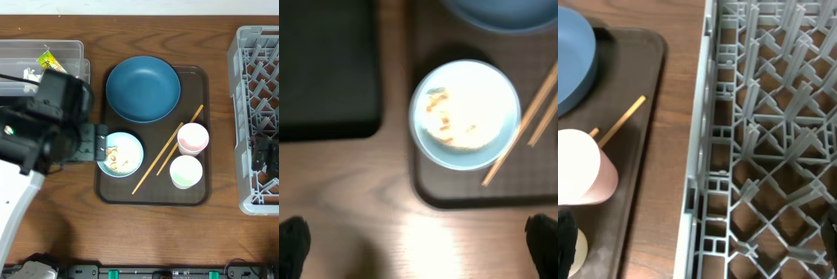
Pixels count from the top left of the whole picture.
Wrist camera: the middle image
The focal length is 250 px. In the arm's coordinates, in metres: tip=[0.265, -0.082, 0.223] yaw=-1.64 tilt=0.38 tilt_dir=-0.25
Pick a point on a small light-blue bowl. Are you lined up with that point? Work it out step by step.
Small light-blue bowl: at (465, 115)
Where the gripper would land: (402, 150)
Error right in the picture ~ 0.077 m
Error up in the picture ~ 0.046 m
Picture right, in the arm's axes = (cos(yaw), sin(yaw)) = (cos(-1.64), sin(-1.64)) = (-0.069, -0.998)
Picture up, in the arm's axes = (-sin(yaw), cos(yaw)) = (0.998, -0.069)
Move = error right * picture right + error up * picture up = 0.077 * (-0.069, -0.998) + 0.046 * (0.998, -0.069) = (0.041, -0.080) m
Goal = tip + move = (0.265, -0.082) + (0.041, -0.080) = (0.306, -0.162) m
Distance to move = sqrt(0.041**2 + (-0.080)**2) = 0.090 m
Lined up (within 0.02 m)? 0.090 >= 0.02, so no
